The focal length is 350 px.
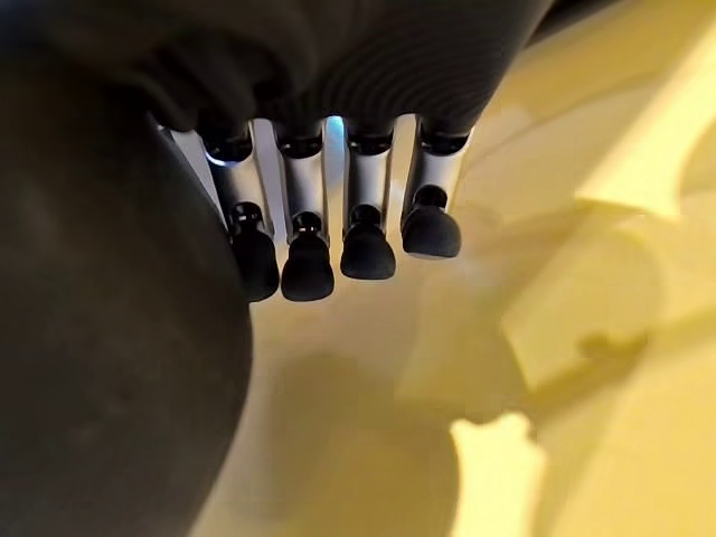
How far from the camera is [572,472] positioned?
0.14 m

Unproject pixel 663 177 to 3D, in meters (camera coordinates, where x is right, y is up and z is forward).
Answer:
(0.148, 0.049, 0.161)

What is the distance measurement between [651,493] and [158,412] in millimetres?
164

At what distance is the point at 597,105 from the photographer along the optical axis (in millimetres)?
182

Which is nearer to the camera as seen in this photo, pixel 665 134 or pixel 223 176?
pixel 223 176

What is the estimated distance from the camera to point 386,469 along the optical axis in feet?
0.54

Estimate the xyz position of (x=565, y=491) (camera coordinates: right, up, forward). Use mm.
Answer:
(86, -79, 136)

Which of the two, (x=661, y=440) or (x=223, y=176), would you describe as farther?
(x=661, y=440)

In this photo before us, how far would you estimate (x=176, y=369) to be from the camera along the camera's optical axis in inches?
2.55

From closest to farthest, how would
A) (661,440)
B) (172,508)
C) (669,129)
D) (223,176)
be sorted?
(172,508) < (223,176) < (661,440) < (669,129)

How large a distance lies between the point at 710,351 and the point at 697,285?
0.03 metres

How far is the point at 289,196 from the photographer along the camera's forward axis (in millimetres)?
107

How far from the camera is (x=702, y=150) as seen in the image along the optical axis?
15.7 cm

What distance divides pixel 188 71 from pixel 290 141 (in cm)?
4.1

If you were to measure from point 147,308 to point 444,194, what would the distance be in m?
0.09

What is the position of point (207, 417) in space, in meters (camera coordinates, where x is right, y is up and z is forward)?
(-0.028, -0.028, 0.074)

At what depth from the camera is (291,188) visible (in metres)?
0.10

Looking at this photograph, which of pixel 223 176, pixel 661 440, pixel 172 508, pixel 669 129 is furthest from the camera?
pixel 669 129

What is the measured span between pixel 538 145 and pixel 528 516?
17.5cm

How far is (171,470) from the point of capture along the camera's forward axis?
0.220 ft

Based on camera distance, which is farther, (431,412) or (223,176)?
(431,412)

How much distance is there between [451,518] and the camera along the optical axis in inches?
5.74

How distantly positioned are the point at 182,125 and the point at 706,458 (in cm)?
19.1
